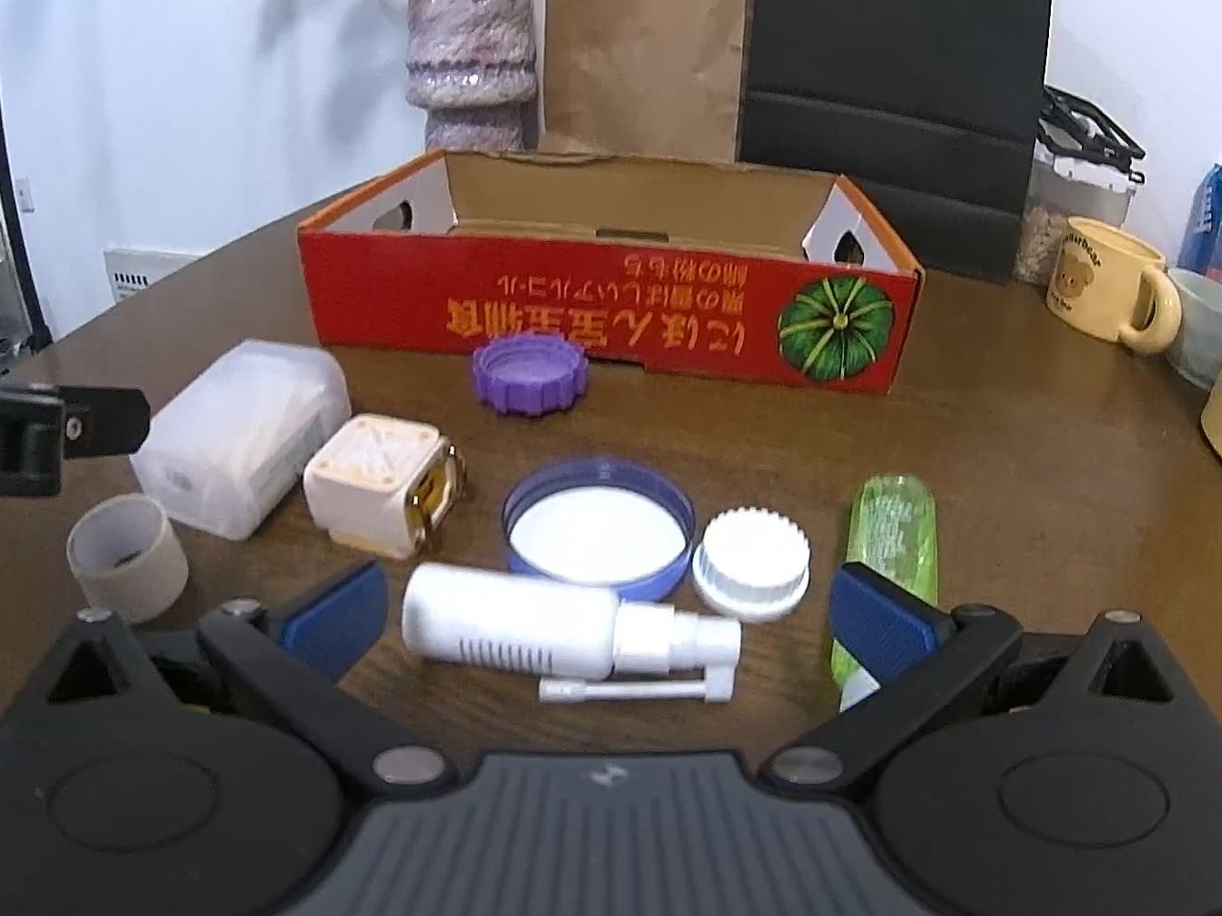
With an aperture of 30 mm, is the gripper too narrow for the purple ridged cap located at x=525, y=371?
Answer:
yes
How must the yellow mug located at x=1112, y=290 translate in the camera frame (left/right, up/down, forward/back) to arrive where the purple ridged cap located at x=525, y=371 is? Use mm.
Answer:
left: 431, down: 76, back: 106
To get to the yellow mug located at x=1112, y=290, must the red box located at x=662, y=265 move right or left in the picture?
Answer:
right
